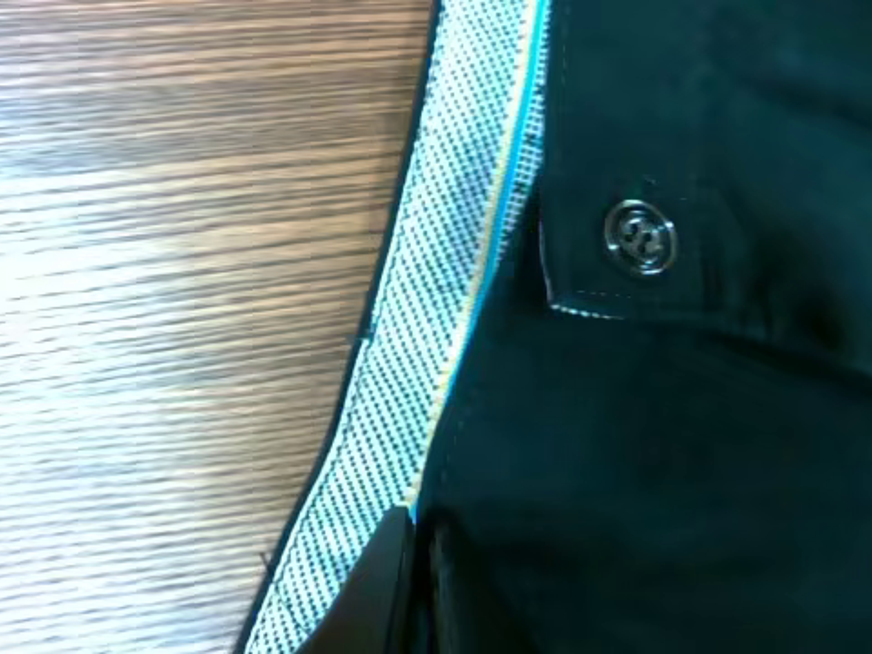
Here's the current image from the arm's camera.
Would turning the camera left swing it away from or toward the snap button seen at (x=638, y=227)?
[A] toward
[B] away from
B
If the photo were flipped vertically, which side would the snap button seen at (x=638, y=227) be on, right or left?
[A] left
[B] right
B
